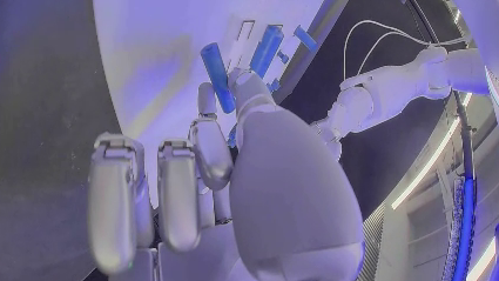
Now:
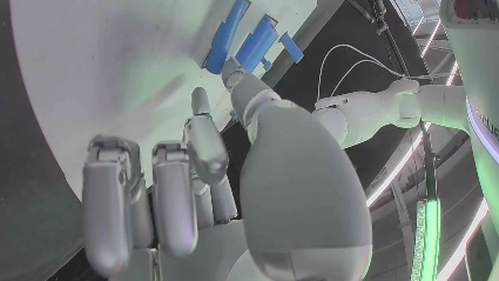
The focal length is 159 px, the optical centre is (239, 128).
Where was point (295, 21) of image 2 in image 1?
[307, 14]
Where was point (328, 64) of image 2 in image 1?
[351, 42]
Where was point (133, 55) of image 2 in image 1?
[178, 77]
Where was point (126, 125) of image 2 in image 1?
[175, 123]
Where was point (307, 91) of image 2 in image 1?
[332, 72]
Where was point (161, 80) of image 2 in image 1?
[198, 89]
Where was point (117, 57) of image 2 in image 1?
[169, 80]
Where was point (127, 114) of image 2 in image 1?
[176, 116]
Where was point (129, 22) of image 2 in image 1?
[174, 59]
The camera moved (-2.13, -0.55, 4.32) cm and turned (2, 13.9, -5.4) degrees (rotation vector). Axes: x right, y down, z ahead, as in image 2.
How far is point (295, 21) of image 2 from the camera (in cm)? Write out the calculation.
In image 1: (307, 14)
Lens distortion: too large to triangulate
Estimated depth ≈ 25.6 cm
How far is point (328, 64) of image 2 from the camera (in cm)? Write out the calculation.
In image 1: (351, 42)
Lens distortion: too large to triangulate
Estimated depth ≈ 64.6 cm
